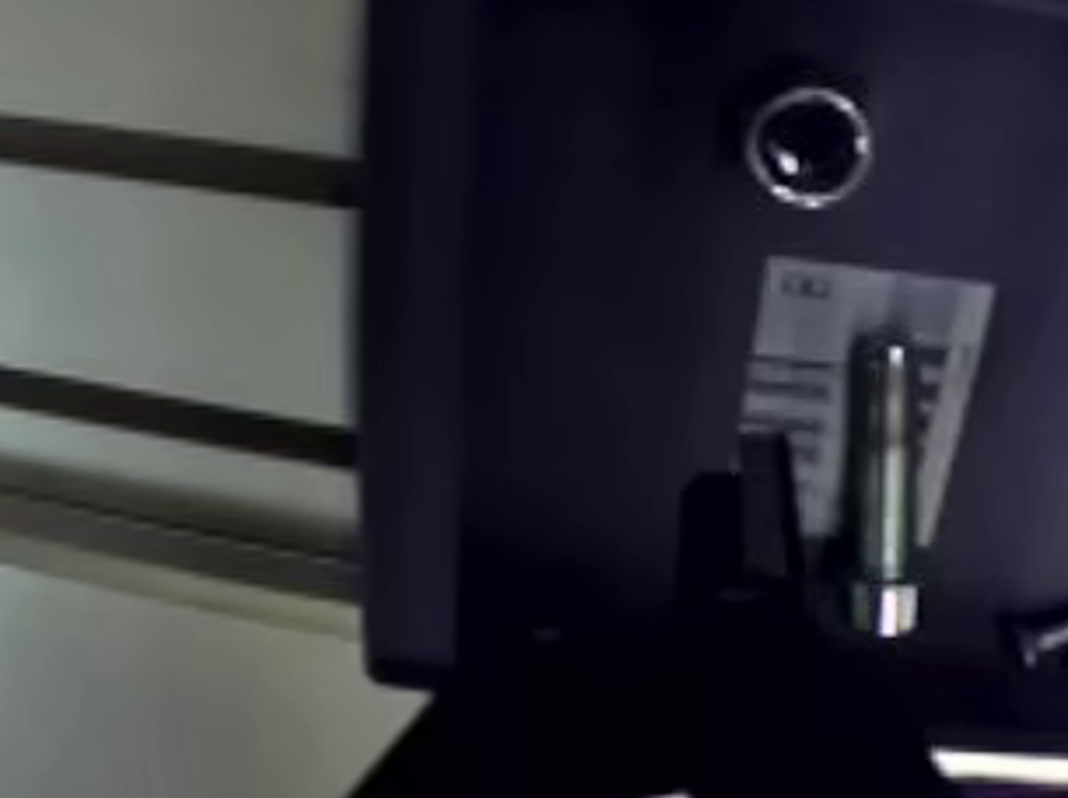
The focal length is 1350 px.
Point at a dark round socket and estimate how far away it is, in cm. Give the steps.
Position in the image: (810, 131)
Endpoints: (744, 148), (870, 148)
Apparent size = 870 − 744 = 126 px
Actual size ≈ 1.8 cm
Distance from the camera = focal length × actual size / apparent size = 1350 × 1.8 / 126 = 19.3 cm
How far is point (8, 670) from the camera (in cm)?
24.6
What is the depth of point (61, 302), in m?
0.220
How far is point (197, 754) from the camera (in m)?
0.255
